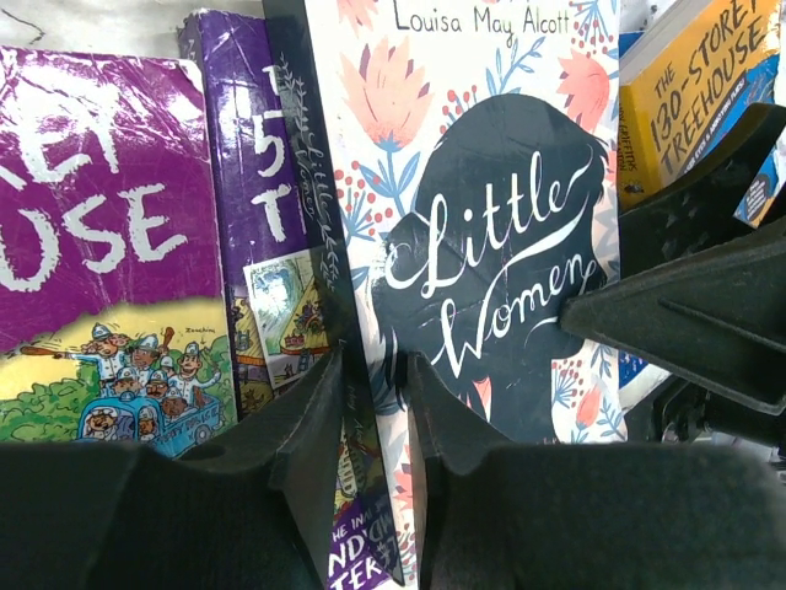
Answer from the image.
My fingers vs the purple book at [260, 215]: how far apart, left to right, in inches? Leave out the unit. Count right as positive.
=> -1.2
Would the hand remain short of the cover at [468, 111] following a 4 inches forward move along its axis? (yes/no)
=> No
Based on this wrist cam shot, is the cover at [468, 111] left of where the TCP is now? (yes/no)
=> No
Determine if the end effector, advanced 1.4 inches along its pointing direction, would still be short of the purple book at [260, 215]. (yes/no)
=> No
